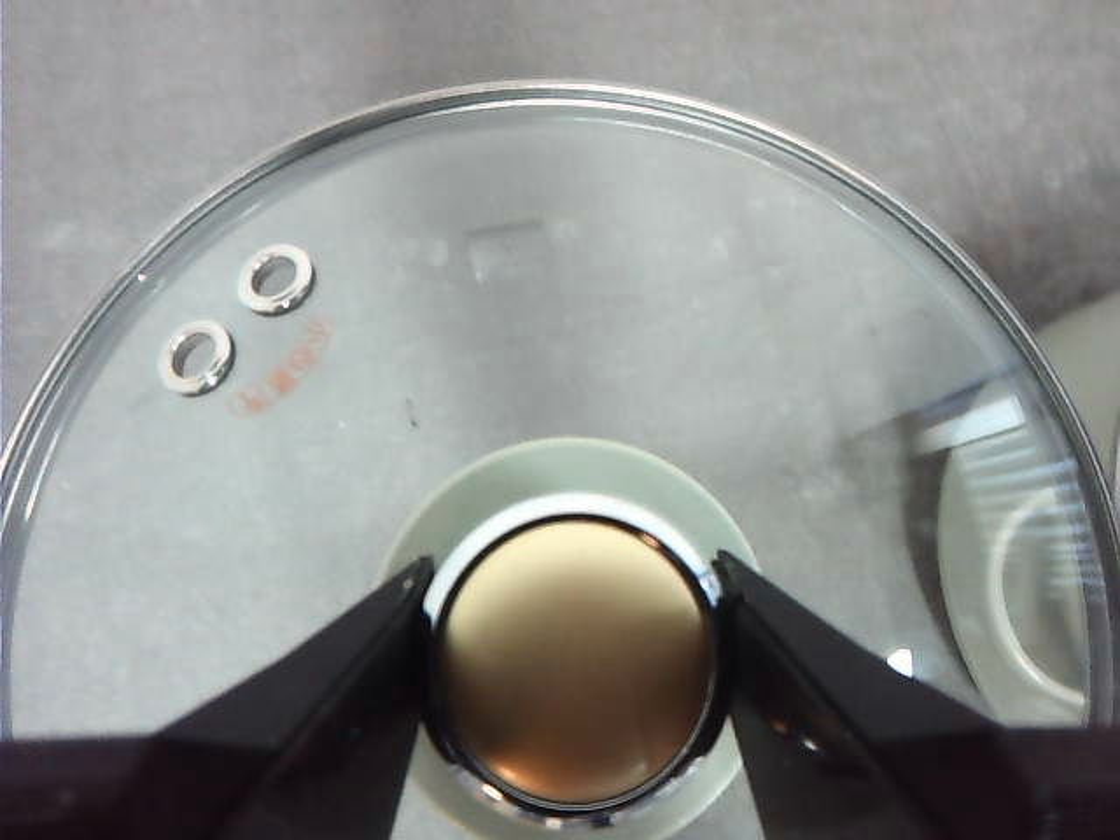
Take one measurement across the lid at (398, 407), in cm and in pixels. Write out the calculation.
Actual span ~ 21.4 cm
Endpoints: (26, 412), (1064, 400)
Span in the image = sqrt((1064 - 26)**2 + (412 - 400)**2) = 1038 px
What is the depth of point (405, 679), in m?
0.108
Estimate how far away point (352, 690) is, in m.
0.091
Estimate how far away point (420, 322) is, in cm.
36.1
